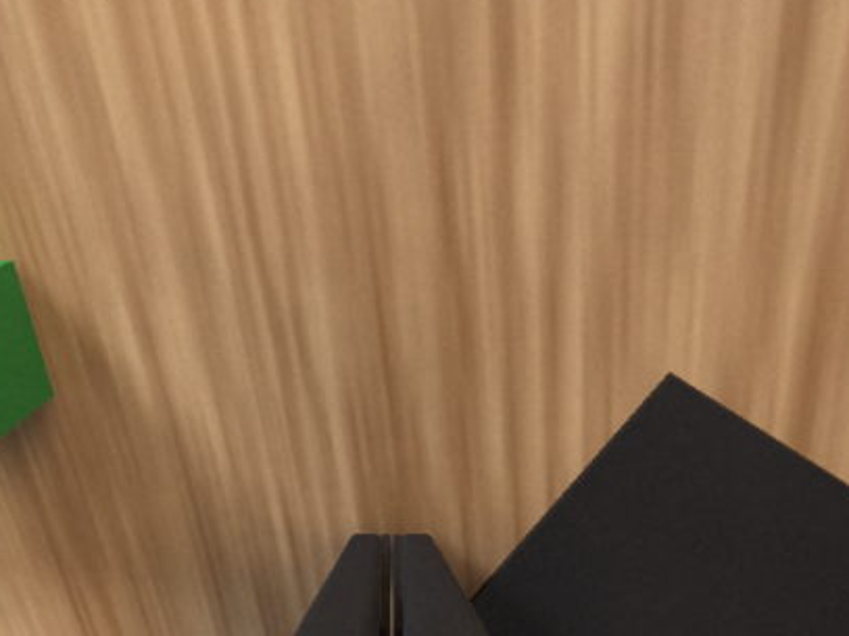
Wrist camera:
Operator: does the point at (65, 209) fall within 4.8 centimetres of gripper tips
(Y/N)
Robot: N
Operator: Please estimate the fingertips' distance from the tile at (731, 584). Use centimetres. A rough figure will do. Number only.
Robot: 8
Operator: Need the left-right offset of the point at (234, 524) wrt the fingertips. Use centimetres. A rough figure will do. Number only. Positive means right.
Robot: -4
